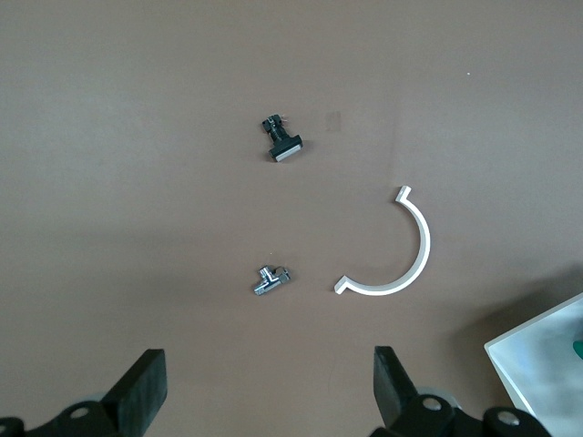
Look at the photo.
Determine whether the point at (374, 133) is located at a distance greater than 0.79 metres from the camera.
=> Nope.
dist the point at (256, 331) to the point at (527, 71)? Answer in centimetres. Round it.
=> Approx. 58 centimetres.
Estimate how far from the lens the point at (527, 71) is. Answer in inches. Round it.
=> Approx. 21 inches.
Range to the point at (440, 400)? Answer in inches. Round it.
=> Approx. 4 inches.
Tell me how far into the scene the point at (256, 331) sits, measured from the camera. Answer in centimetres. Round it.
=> Approx. 57 centimetres.
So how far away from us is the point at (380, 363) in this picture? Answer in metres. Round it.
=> Approx. 0.14 metres.
